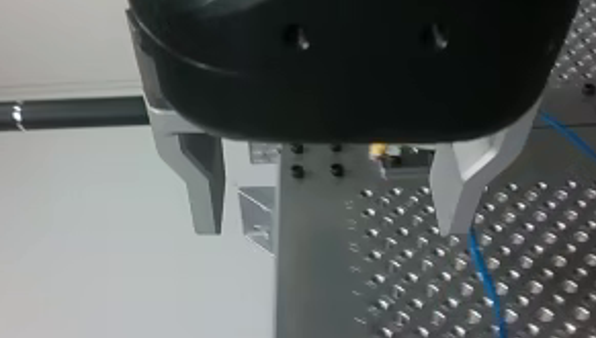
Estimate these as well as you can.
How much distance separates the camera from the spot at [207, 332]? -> About 119.8 centimeters.
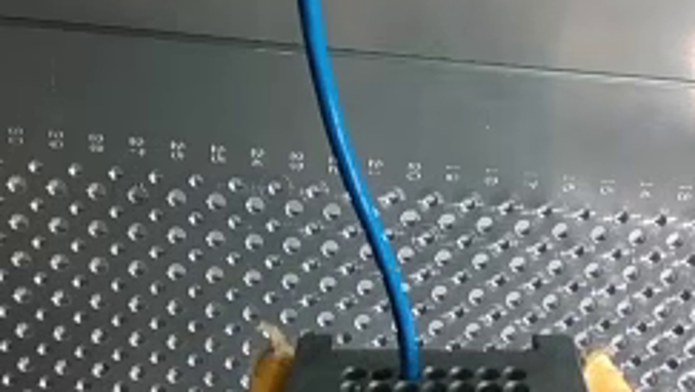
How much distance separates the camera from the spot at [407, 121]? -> About 43.4 centimeters.
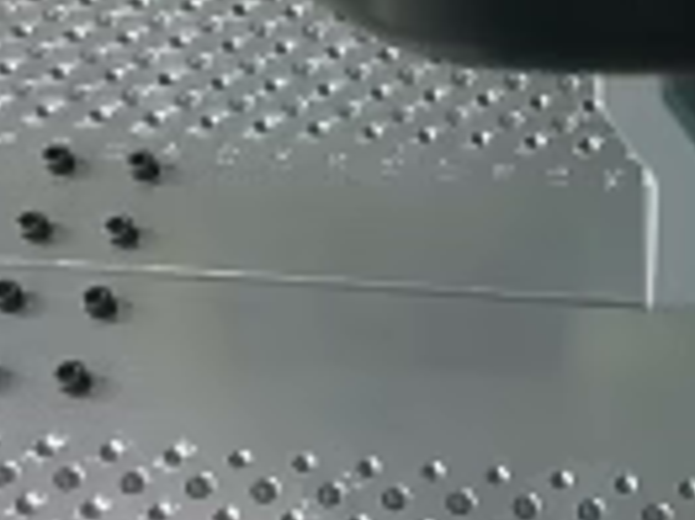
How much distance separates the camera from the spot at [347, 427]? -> About 51.6 centimeters.
